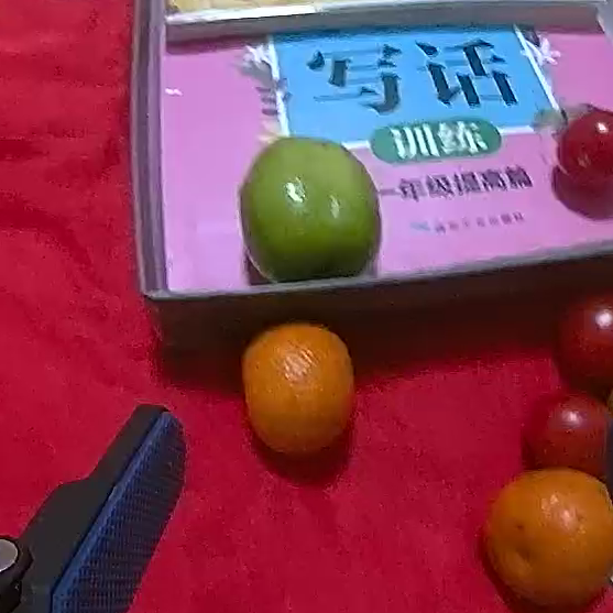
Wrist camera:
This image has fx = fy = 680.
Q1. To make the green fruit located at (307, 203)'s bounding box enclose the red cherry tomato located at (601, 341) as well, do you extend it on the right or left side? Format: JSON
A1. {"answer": "right"}

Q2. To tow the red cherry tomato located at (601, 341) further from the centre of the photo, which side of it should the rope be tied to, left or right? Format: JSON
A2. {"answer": "right"}

